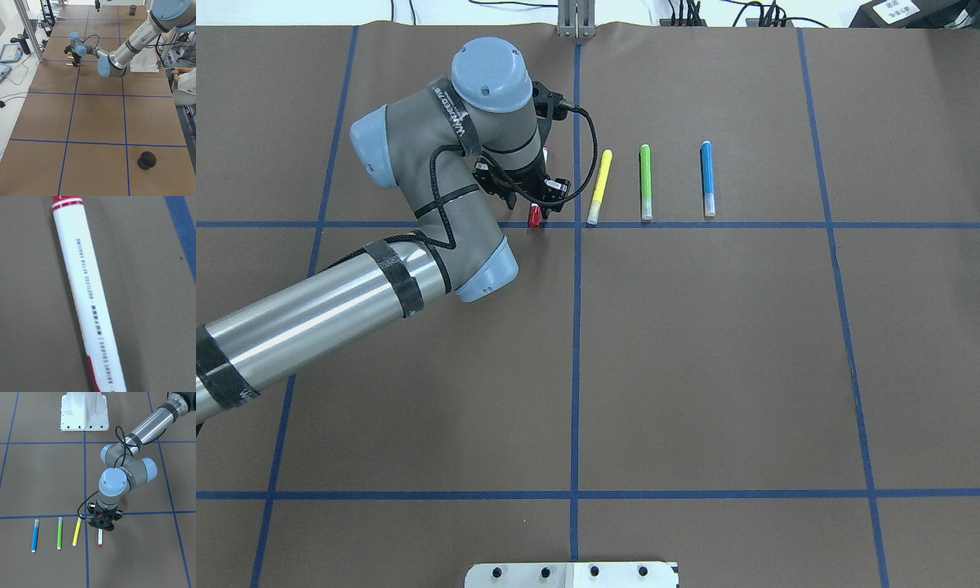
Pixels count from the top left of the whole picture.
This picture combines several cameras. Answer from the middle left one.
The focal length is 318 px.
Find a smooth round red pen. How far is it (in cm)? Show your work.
Location: (90, 321)
Edges: (76, 312), (106, 304)
Apparent size = sqrt((106 - 76)^2 + (312 - 304)^2) = 31 px
True size: about 1.5 cm
Distance = focal length * true size / apparent size = 318 * 1.5 / 31 = 15.4 cm
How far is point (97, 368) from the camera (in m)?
0.15
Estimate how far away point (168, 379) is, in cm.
16.6
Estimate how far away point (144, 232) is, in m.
0.17
